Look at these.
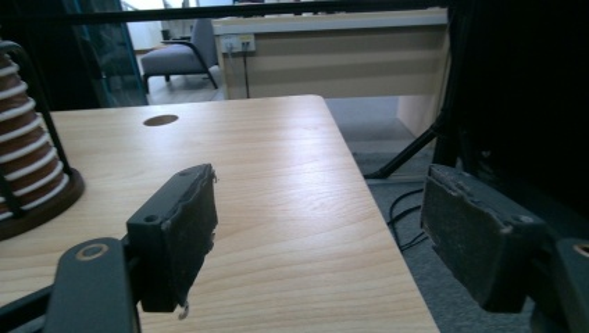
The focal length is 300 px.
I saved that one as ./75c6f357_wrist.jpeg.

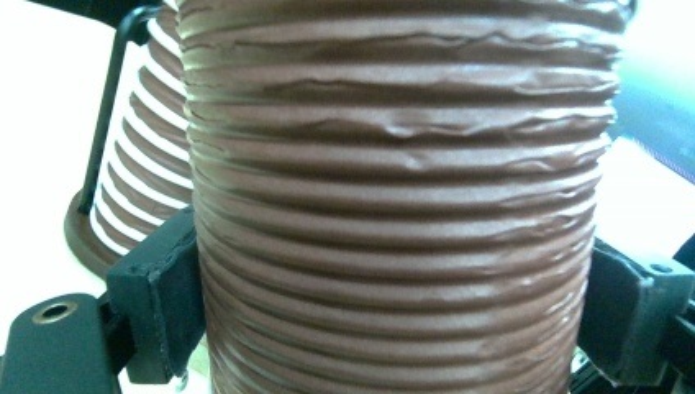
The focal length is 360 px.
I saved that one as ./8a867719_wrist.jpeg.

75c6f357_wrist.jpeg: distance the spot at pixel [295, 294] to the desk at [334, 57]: 158.1 cm.
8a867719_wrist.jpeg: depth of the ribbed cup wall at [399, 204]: 4.5 cm.
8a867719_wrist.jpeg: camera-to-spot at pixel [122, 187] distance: 18.2 cm.
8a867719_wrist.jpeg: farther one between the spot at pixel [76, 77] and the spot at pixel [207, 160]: The spot at pixel [76, 77].
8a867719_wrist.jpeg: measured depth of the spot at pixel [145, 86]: 16.3 cm.
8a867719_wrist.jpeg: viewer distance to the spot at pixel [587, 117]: 5.0 cm.
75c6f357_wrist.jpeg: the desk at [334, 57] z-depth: 159.4 cm.
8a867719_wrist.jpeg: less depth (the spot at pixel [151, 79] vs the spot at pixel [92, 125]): The spot at pixel [151, 79].
